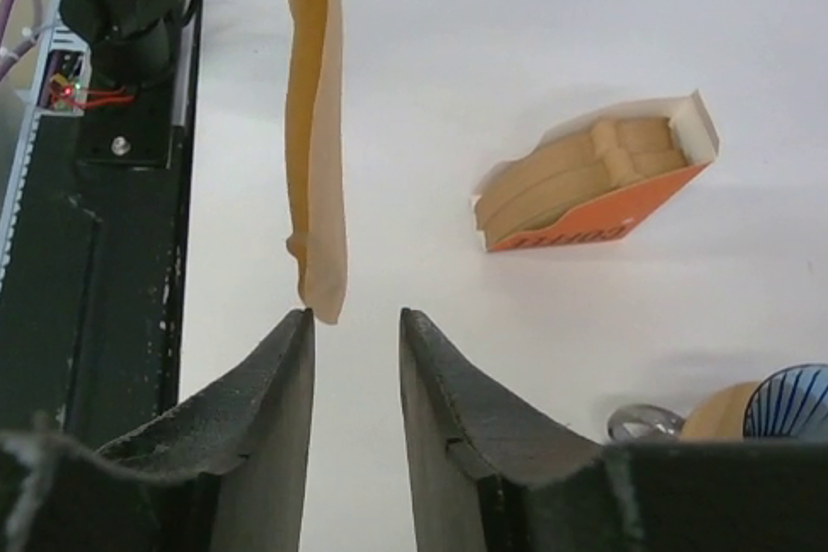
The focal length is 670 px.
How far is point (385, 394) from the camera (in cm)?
47.8
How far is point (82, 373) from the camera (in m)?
0.457
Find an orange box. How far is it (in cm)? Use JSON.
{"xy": [603, 218], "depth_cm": 49.9}
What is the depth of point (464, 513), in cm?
6.1
